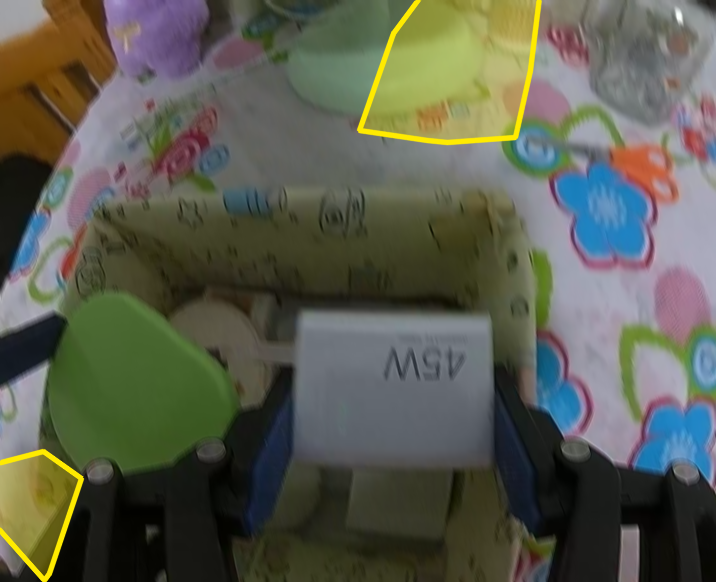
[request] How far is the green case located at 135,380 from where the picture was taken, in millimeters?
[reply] 114
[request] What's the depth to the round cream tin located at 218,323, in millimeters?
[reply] 189
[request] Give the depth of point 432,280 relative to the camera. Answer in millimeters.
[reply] 175
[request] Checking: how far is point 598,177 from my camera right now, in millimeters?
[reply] 231
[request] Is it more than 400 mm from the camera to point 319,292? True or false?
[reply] false
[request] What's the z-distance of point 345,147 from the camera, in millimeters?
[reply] 268
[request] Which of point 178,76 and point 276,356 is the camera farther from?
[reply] point 178,76
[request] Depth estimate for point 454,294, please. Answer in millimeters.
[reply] 186
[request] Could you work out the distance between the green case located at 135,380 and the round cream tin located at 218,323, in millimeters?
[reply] 76
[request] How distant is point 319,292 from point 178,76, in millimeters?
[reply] 313
